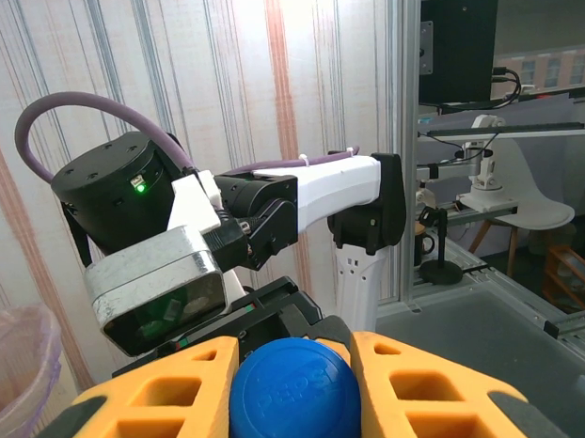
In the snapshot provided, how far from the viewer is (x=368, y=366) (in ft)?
0.240

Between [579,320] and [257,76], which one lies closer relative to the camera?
[257,76]

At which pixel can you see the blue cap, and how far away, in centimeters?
[292, 393], 7.8 centimeters

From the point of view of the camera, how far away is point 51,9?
0.577 m

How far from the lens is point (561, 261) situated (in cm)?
192.0

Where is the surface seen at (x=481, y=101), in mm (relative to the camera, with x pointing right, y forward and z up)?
(427, 825, 267)

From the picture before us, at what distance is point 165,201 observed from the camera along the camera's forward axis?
21.2 centimetres

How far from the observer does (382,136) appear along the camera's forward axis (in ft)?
2.589

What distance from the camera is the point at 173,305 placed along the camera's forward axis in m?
0.133

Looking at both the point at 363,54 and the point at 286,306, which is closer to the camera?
the point at 286,306

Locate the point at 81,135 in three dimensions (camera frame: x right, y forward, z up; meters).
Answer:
(-0.380, 0.649, 0.150)

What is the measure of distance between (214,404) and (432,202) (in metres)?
1.073

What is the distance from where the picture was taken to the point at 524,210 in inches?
82.24

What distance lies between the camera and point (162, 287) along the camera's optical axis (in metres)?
0.124

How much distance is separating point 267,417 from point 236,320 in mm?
106

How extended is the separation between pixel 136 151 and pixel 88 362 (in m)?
0.784

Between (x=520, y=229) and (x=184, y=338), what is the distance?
2583 millimetres

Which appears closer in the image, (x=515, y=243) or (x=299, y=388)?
(x=299, y=388)
